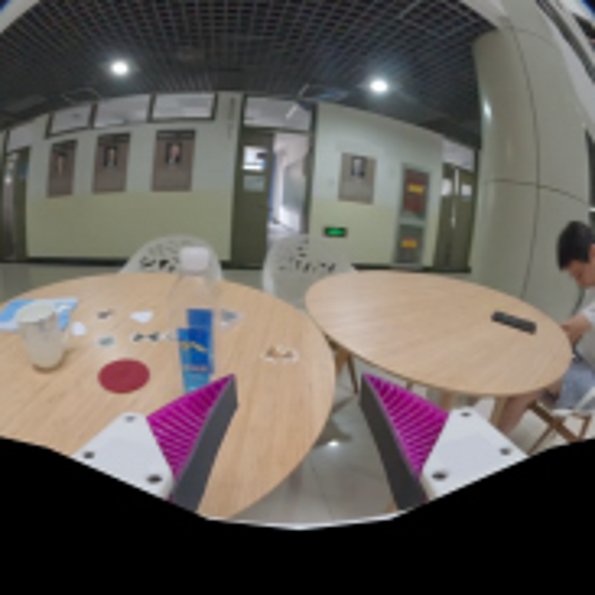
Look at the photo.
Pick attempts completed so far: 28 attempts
[request] Say how far the spot at (375, 310) is from the dark phone at (515, 320). Report lengths in inches. Round it. Just the number.
[reply] 18
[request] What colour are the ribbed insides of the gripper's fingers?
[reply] Bright purple-magenta
[request] the round wooden table at (99, 424) further than 22 inches from cam
[reply] no
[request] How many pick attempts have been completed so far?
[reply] 28 attempts
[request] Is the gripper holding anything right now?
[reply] No, the gripper's fingers are open with nothing between them.
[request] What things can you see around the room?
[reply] There are two round wooden tables, a bottle with a blue label, a cup, a red disc, a dark object, white chairs, framed portraits on the wall and a seated person.
